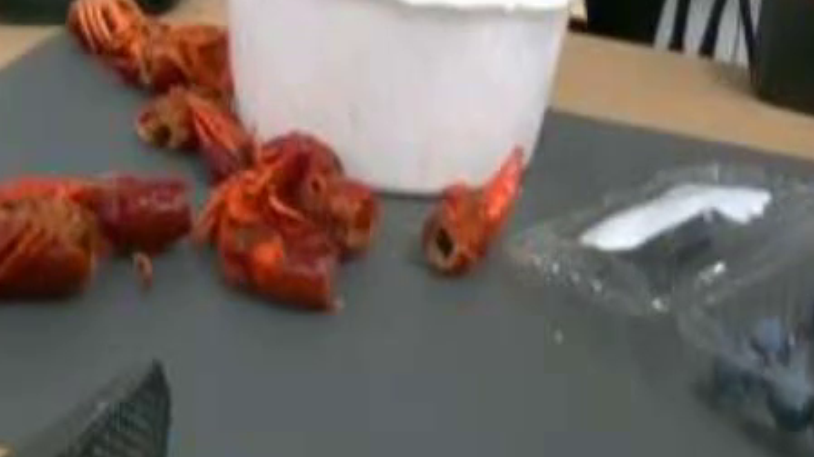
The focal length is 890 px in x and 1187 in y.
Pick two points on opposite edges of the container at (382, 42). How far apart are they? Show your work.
Physical size ≈ 18.0 cm
Edges: (229, 4), (551, 85)
Size in pixels = √((551 − 229)² + (85 − 4)²) = 332 px
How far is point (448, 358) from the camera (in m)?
0.368
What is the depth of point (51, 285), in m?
0.357
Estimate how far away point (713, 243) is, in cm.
42.8
